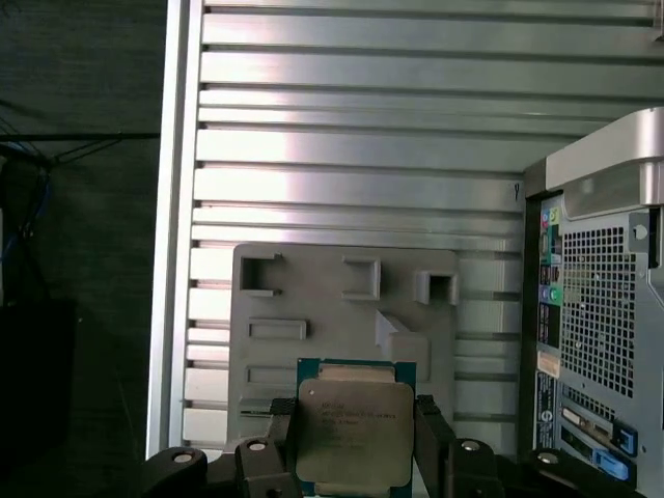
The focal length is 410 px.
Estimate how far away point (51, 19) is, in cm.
131.2
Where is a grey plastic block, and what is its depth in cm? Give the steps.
Pixel: (335, 287)
Edges: (231, 341), (454, 345)
Size in the image = √((454 - 231)² + (345 - 341)²) = 223 px
Real size ≈ 21.6 cm
Distance from the camera = focal length × real size / size in the image = 410 × 21.6 / 223 = 39.7 cm
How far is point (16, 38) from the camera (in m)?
1.31
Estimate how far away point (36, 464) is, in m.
1.25
